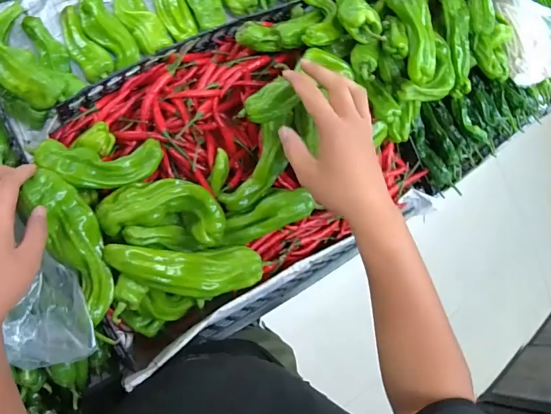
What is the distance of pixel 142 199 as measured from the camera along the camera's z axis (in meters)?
0.430

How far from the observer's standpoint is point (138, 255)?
1.318ft

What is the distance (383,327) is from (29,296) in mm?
368

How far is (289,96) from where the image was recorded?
446 millimetres

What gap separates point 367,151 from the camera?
15.41 inches

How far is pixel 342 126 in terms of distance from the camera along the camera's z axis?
1.265 feet

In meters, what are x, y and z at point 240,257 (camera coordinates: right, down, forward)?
(-0.041, 0.059, 0.477)

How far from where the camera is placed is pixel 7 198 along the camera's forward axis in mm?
303

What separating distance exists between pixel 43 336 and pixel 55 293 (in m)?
0.048

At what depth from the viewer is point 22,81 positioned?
405mm

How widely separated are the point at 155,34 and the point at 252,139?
0.671 feet

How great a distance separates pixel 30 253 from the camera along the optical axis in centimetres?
31.0

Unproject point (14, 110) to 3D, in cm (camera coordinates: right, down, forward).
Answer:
(-33.1, -13.4, 45.3)

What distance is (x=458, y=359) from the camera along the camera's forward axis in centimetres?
36.1

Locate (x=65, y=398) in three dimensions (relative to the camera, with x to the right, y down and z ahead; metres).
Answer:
(-0.274, 0.256, 0.461)
